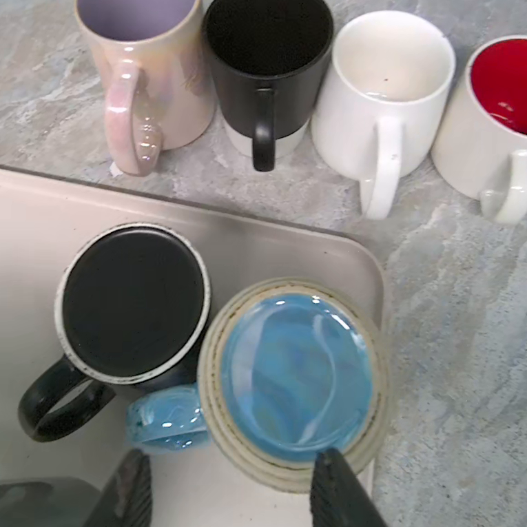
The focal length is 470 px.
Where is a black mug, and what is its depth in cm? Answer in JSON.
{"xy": [268, 27], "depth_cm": 35.7}
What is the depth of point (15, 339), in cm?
32.6
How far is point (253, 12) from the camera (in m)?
0.350
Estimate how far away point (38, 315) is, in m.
0.334
